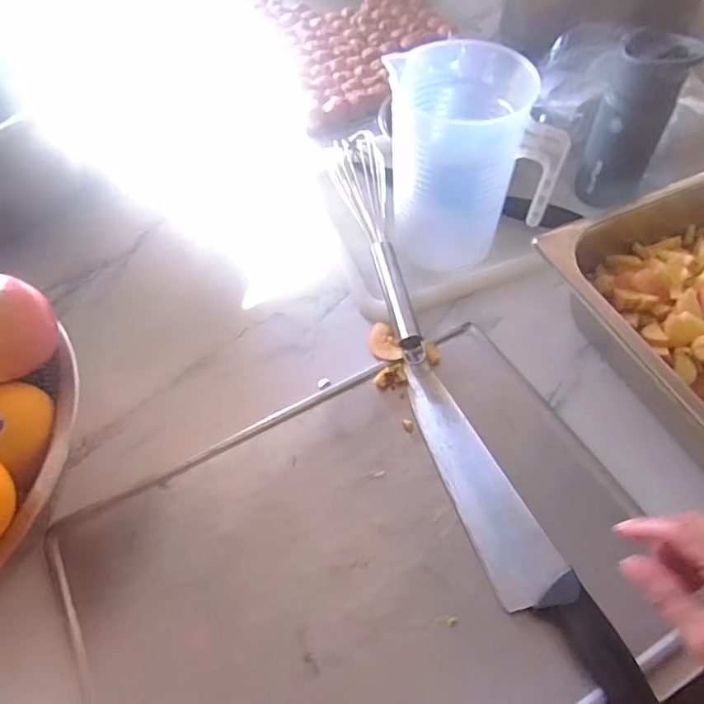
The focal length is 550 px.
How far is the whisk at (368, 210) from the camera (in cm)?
62.4
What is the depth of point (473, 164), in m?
0.514
